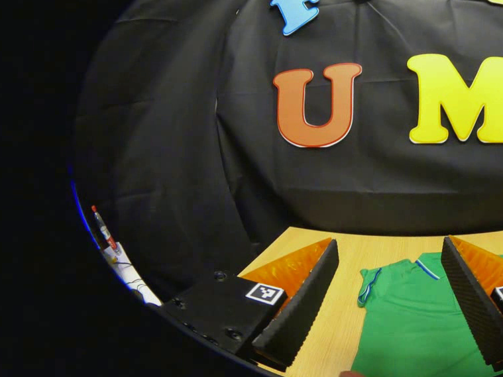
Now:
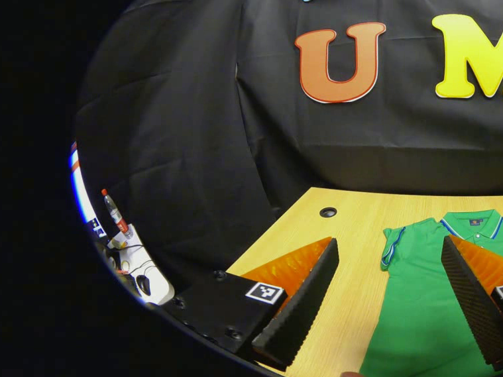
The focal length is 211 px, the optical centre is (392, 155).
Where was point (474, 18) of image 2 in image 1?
[449, 57]
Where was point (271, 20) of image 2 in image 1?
[252, 55]
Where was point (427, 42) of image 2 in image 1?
[402, 85]
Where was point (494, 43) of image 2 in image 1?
[468, 83]
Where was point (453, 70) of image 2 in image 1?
[427, 115]
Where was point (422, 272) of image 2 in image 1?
[398, 309]
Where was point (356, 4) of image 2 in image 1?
[334, 41]
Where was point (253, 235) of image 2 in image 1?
[234, 269]
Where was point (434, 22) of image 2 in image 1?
[409, 63]
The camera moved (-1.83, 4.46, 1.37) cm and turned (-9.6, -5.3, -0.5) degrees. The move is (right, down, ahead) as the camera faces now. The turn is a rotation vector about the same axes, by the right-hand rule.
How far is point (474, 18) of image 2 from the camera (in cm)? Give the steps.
Same point in image 1: (449, 57)
Lens distortion: too large to triangulate
Depth by eye ≈ 46.1 cm
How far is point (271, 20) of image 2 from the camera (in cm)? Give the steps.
Same point in image 1: (252, 55)
Lens distortion: too large to triangulate
Depth by eye ≈ 52.4 cm
